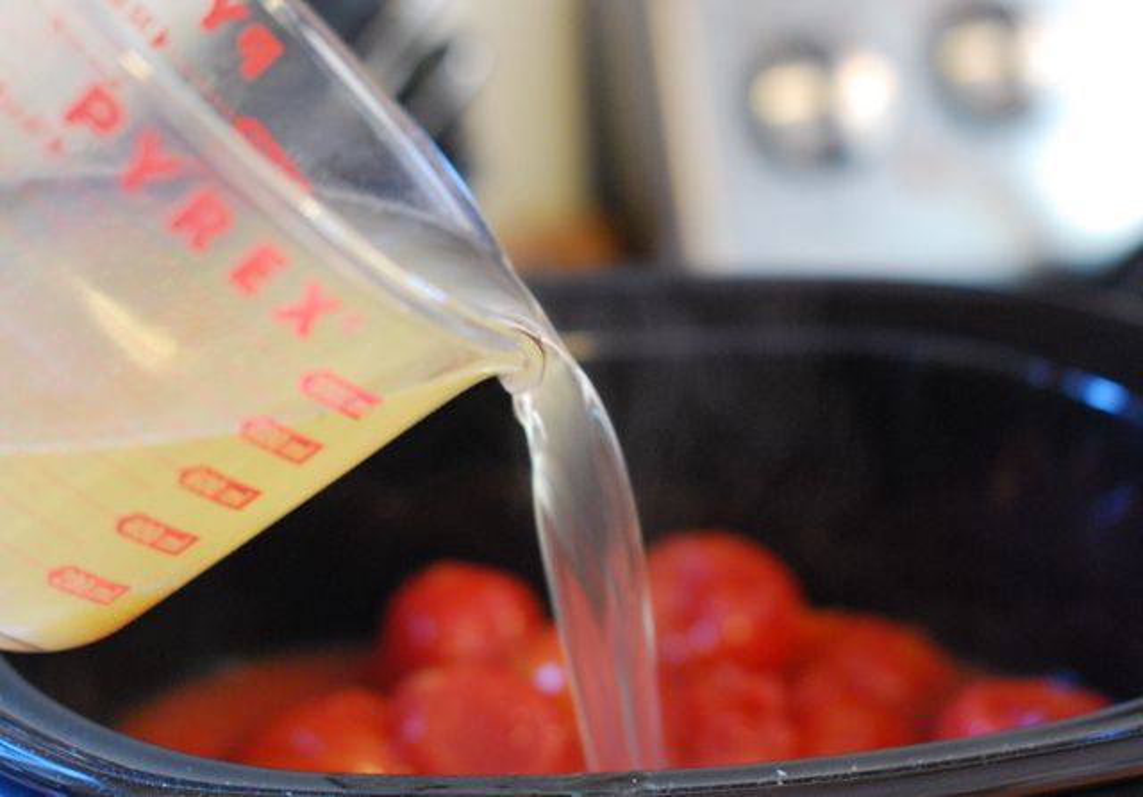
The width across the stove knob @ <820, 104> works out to 4.7cm.
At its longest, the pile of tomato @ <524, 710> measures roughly 24.3cm.
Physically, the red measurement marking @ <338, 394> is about 1.4cm in length.
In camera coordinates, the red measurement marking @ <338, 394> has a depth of 41.3cm.
